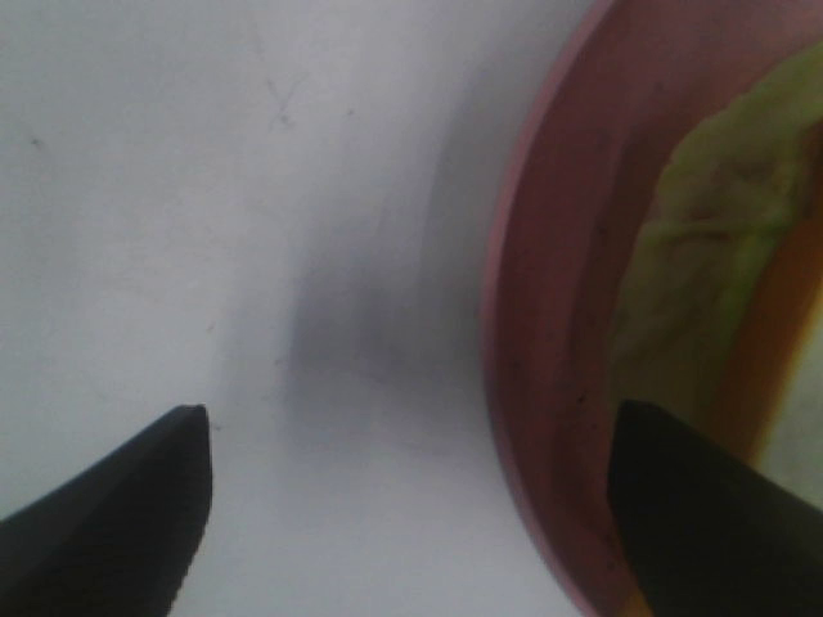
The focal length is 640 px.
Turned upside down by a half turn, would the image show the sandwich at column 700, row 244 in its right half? no
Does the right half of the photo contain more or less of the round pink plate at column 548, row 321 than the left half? more
